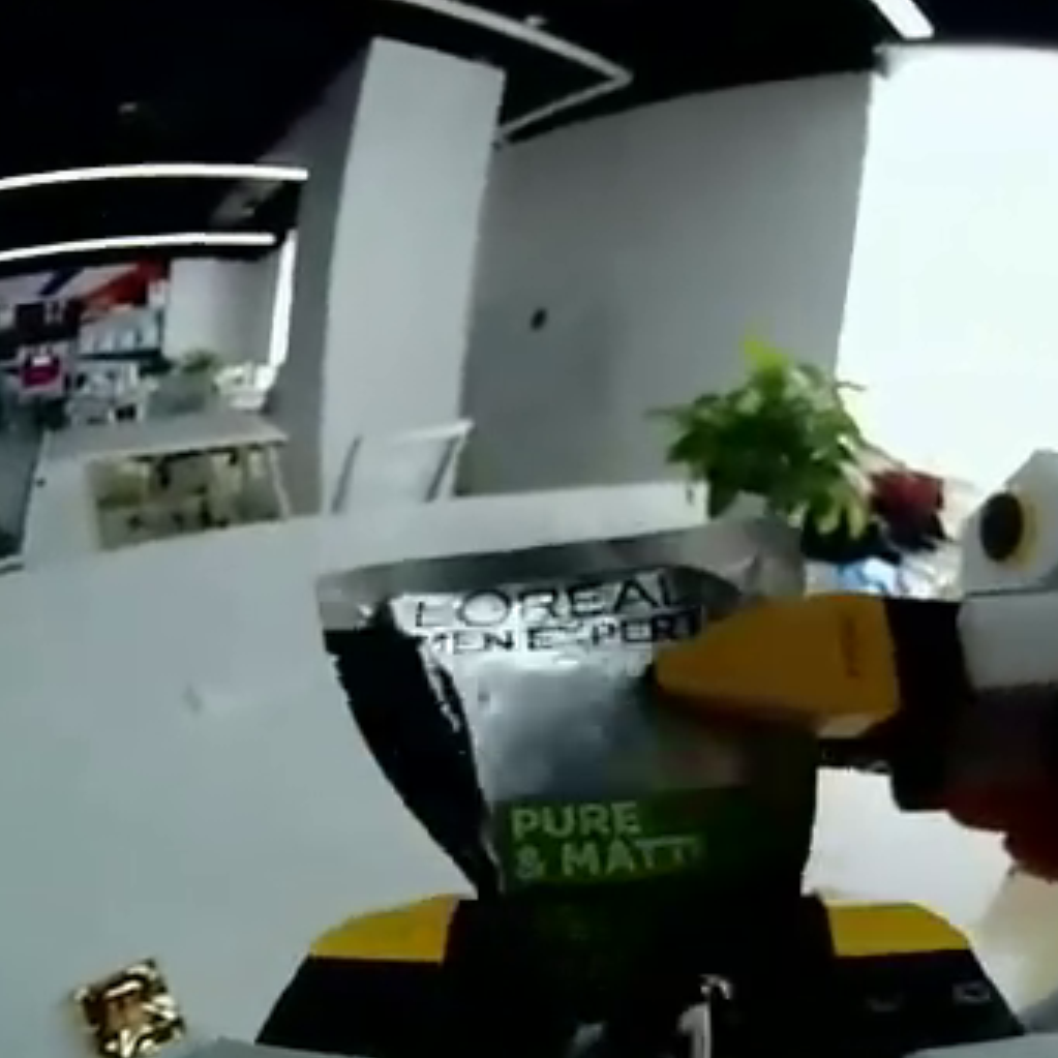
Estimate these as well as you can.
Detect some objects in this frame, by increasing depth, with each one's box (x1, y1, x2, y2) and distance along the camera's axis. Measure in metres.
1. green potted plant: [658, 341, 872, 549], 1.006 m
2. white chair: [329, 419, 472, 512], 1.324 m
3. white desk: [22, 410, 289, 565], 1.614 m
4. green potted plant: [152, 347, 242, 416], 3.300 m

